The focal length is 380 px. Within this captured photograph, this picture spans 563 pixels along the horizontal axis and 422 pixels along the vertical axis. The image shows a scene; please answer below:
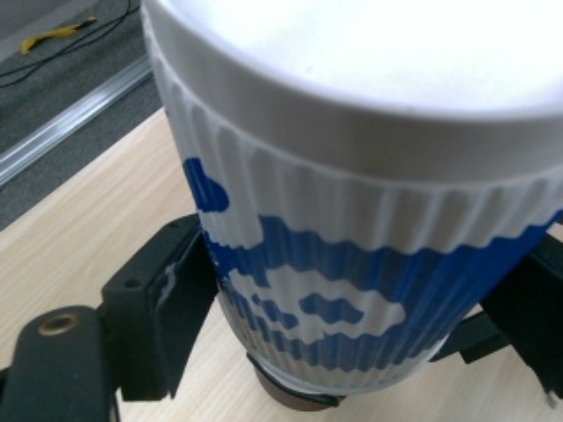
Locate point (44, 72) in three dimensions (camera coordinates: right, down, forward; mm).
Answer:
(-820, -481, 1379)

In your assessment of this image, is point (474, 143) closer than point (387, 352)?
Yes

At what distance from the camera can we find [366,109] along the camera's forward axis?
3.7 cm

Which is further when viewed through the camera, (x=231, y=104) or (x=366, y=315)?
(x=366, y=315)

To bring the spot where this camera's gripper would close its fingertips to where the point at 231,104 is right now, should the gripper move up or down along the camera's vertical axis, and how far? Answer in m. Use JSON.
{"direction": "up", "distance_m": 0.019}

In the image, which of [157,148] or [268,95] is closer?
[268,95]

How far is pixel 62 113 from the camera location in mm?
1286

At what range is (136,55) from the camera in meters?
1.435

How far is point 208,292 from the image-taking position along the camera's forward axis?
92mm

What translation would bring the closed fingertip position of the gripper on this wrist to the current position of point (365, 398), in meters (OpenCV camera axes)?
(0.061, 0.168, 0.238)

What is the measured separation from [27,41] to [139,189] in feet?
4.509

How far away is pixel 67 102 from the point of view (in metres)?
1.320

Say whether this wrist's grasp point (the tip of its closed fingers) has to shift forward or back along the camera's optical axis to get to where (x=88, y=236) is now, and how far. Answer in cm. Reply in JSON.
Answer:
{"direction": "forward", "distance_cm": 30.9}

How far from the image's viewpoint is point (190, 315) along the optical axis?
0.083 meters

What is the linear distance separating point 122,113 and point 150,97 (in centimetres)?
10.9

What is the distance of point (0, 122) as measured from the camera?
1.281 meters

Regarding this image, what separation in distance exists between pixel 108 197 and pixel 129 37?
50.05 inches

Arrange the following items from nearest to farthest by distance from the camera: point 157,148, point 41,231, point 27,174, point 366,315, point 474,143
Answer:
point 474,143 < point 366,315 < point 41,231 < point 157,148 < point 27,174

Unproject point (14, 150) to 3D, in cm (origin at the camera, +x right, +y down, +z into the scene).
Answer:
(-81.1, -18.6, 121.8)

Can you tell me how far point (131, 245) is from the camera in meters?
0.417

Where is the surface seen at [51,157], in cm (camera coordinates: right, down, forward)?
(-70.6, -16.6, 122.4)

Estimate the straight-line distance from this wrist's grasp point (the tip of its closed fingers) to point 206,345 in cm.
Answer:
30.1

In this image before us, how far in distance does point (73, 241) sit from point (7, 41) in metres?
1.429

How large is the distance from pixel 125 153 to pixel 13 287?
181 millimetres

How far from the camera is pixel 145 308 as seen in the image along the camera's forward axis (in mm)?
68

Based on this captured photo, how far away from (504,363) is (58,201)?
19.72 inches

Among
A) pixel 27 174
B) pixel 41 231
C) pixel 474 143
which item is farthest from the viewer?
pixel 27 174
